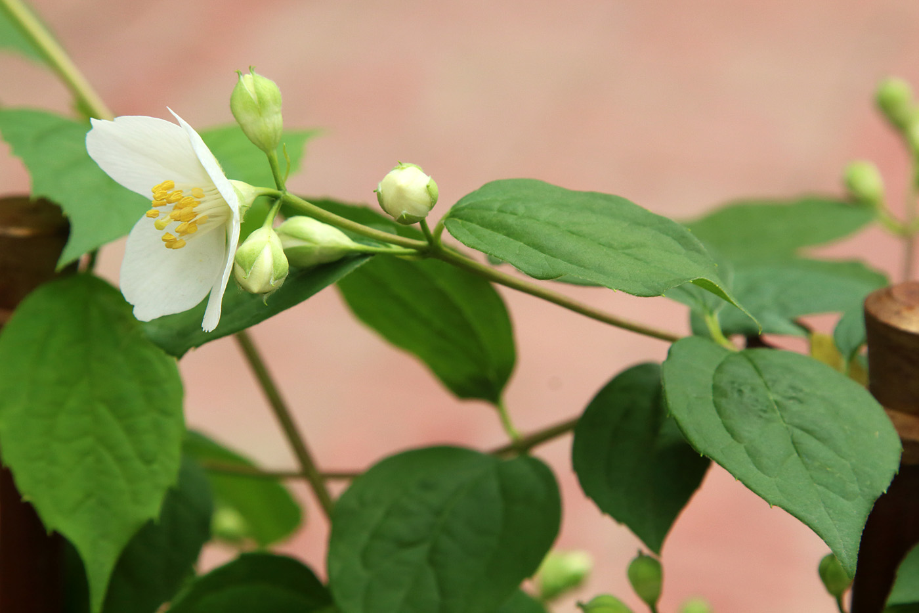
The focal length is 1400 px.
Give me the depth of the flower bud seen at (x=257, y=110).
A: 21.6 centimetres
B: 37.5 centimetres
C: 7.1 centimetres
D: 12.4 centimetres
A
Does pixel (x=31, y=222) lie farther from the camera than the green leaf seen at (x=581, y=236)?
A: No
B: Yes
B
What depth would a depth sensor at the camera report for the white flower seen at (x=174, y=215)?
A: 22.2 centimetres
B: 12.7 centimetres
A
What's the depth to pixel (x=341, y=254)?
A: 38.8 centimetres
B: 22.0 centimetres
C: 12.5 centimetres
B
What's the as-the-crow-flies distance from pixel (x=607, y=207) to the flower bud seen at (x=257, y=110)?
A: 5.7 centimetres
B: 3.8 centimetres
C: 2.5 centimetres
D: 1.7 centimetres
A
